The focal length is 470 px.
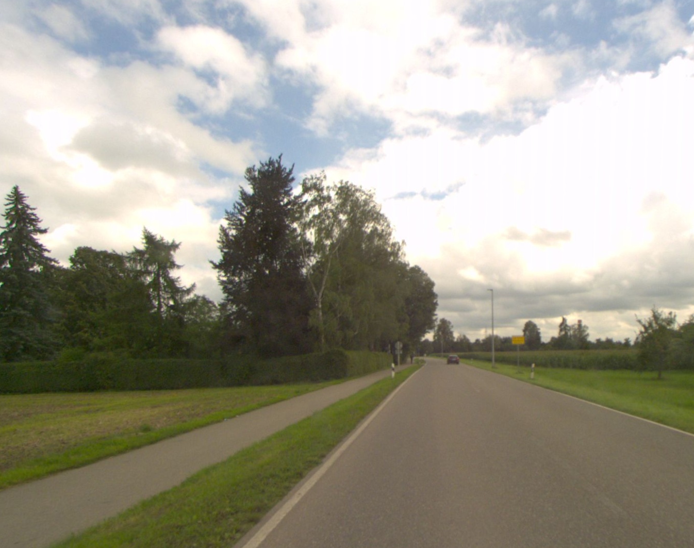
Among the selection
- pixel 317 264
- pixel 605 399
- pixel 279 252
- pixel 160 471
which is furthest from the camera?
pixel 317 264

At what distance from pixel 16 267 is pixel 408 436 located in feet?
207

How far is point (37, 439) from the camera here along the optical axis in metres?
15.9

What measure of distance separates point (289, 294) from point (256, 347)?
8.31 metres

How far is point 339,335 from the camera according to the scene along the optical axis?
1697 inches

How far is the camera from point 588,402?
528 inches

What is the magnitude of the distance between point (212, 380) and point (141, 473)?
112ft

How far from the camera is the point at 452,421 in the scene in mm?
10336

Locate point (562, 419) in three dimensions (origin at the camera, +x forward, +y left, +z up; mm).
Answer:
(10082, -5147, -3385)

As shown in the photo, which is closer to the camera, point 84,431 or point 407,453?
point 407,453

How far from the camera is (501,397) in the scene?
15421 millimetres

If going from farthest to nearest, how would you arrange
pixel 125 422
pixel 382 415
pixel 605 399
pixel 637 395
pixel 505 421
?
pixel 125 422 → pixel 637 395 → pixel 605 399 → pixel 382 415 → pixel 505 421

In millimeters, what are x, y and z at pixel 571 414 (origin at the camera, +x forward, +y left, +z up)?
(10963, -5819, -3547)

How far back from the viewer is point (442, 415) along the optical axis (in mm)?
11339

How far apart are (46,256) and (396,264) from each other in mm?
41495

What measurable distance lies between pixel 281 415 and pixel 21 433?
8.77 metres

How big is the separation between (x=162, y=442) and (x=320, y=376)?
27296mm

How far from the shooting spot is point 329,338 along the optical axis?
2002 inches

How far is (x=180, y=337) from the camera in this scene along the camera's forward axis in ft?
168

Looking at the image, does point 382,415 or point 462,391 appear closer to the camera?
point 382,415

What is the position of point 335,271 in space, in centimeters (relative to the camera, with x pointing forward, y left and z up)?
(4685, 64, 9)

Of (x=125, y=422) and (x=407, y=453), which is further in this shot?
(x=125, y=422)

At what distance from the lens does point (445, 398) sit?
1519 centimetres
